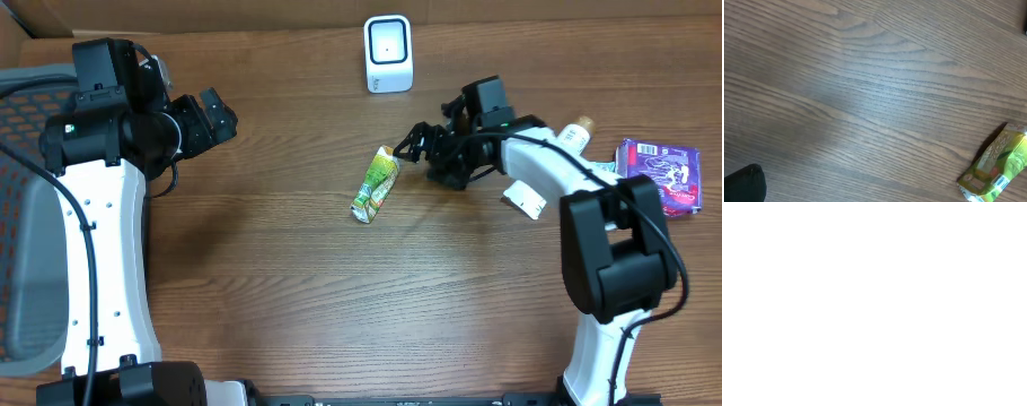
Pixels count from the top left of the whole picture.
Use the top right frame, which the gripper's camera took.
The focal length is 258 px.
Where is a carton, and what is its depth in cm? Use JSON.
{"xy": [1004, 165], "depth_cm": 34.1}
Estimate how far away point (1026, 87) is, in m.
0.425
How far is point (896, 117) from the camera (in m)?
0.357
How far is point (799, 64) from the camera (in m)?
0.321
